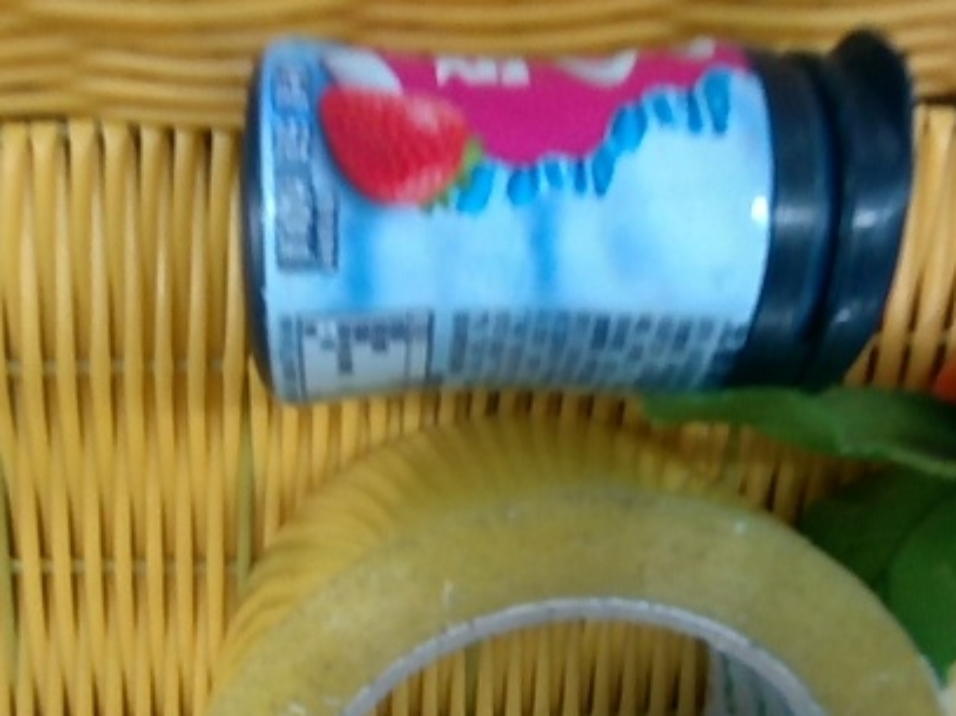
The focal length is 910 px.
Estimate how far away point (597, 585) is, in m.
0.118
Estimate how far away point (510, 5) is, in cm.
12.2
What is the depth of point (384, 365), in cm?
12.0
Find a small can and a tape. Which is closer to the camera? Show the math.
Small can: at (560, 212), depth ≈ 10.9 cm
Tape: at (560, 686), depth ≈ 17.8 cm
Depths: 10.9 < 17.8
Answer: small can
